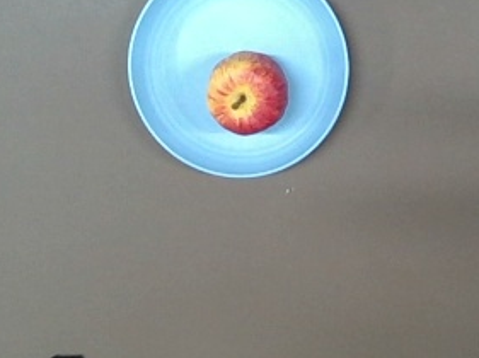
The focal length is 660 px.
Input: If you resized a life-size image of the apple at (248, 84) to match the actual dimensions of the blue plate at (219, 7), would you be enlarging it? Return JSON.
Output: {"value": "yes"}
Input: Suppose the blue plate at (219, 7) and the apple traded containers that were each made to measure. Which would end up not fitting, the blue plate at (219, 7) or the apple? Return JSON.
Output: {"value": "the blue plate"}
